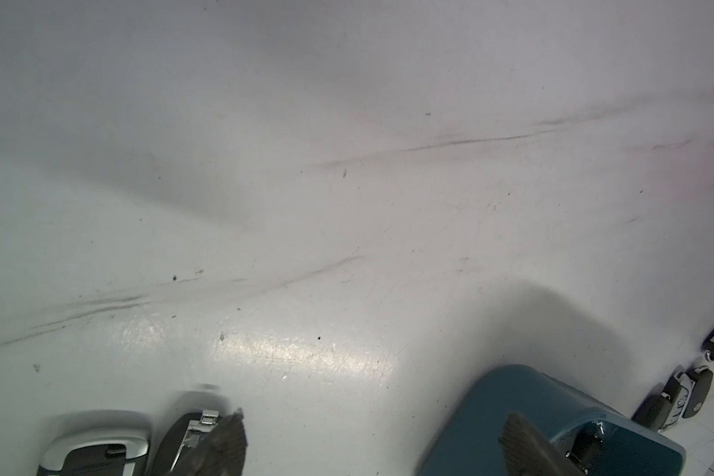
The distance from the fingertips to the slim fob at (92, 466) is 0.139 m.
